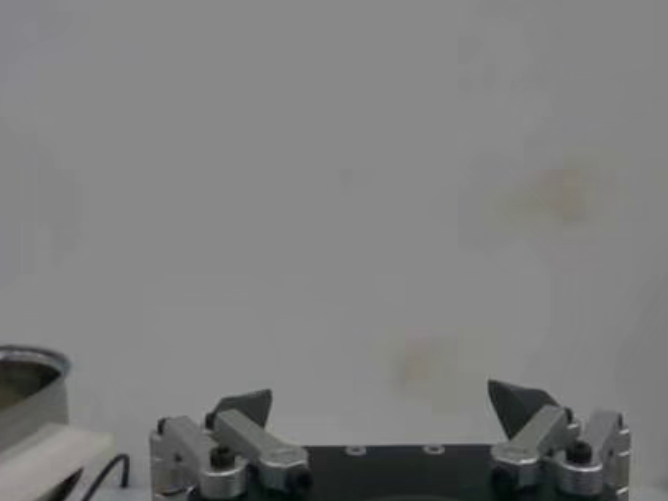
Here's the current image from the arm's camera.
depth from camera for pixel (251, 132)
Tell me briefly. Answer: About 58.2 cm from the camera.
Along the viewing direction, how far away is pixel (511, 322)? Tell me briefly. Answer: Maybe 57.0 cm.
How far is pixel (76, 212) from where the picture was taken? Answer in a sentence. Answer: It's about 62.0 cm away.
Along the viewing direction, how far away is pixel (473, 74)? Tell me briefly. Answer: Around 54.7 cm.
